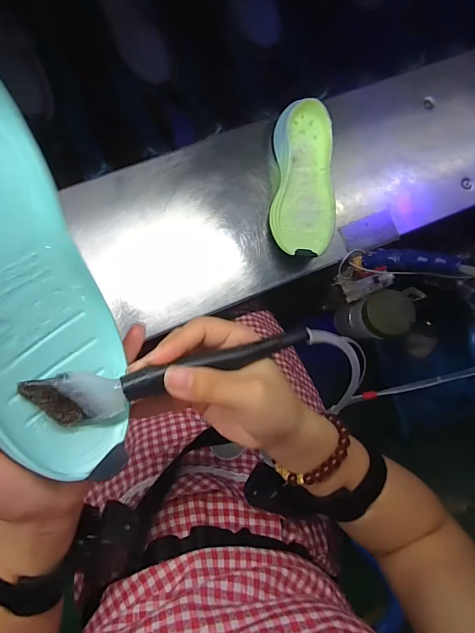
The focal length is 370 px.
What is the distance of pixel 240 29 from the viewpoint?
0.59m

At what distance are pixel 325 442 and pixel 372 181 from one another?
0.47 m

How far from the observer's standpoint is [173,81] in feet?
1.92

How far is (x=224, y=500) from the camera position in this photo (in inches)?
14.33

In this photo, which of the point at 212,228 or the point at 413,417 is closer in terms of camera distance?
the point at 212,228

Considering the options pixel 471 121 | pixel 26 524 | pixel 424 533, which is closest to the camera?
pixel 26 524

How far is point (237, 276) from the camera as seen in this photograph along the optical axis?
53.1 cm

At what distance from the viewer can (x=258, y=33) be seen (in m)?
0.59

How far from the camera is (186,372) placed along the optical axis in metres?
0.21

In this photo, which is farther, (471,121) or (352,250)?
(471,121)

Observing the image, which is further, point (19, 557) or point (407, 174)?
point (407, 174)

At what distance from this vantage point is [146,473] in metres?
0.39

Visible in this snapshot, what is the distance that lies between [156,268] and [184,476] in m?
0.28

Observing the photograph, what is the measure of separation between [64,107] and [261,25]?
0.33 m

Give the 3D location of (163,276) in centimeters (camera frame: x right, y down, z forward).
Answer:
(-11.0, -5.7, 51.6)

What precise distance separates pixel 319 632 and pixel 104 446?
171mm

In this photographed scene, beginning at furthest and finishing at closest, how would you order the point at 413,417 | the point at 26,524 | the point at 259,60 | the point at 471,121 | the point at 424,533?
the point at 413,417 → the point at 471,121 → the point at 259,60 → the point at 424,533 → the point at 26,524

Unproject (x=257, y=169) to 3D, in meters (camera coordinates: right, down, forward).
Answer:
(0.024, -0.219, 0.558)

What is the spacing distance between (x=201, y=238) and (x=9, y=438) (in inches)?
15.60

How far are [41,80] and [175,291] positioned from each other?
0.37 meters

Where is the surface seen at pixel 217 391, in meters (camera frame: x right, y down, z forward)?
(-0.014, 0.043, 0.213)

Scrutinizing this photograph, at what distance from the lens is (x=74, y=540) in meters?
0.25

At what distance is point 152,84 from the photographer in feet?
1.90
